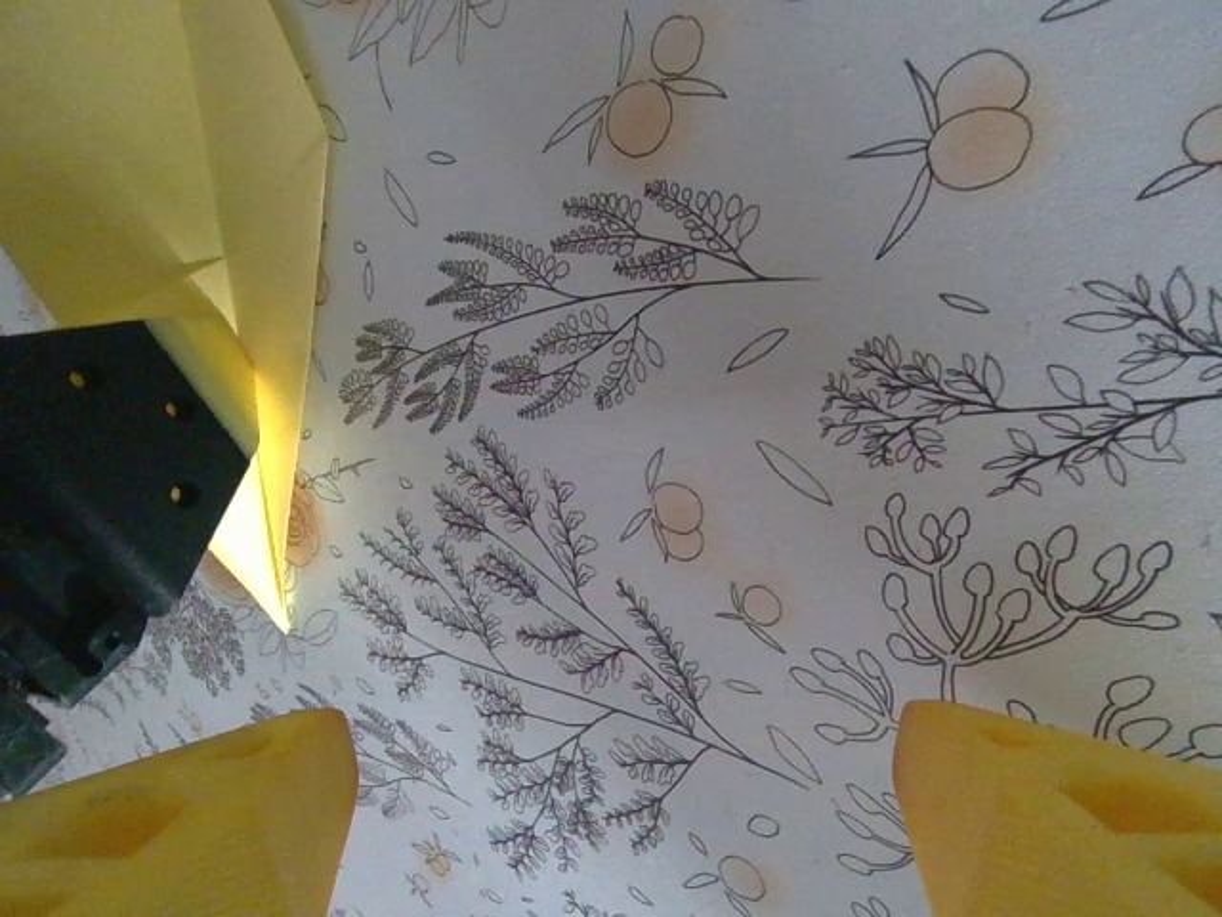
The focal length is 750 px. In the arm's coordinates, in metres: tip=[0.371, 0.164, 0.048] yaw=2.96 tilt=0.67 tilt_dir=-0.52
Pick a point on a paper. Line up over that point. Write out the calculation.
Paper: pixel (163, 148)
Going straight down, the gripper lands at: (751, 636)
Offset right in the picture ≈ -0.145 m
Offset up in the picture ≈ 0.089 m
Picture right, in the arm's axes = (cos(yaw), sin(yaw)) = (cos(2.96), sin(2.96)) = (-0.984, 0.181)
Picture up, in the arm's axes = (-sin(yaw), cos(yaw)) = (-0.181, -0.984)
Move = offset right · picture right + offset up · picture up = -0.145 · (-0.984, 0.181) + 0.089 · (-0.181, -0.984) = (0.127, -0.114) m
Goal = tip + move = (0.371, 0.164) + (0.127, -0.114) = (0.498, 0.050) m
Distance to move = √(0.127² + (-0.114)²) = 0.171 m
Already lined up (within 0.02 m)? 0.171 ≥ 0.02, so no
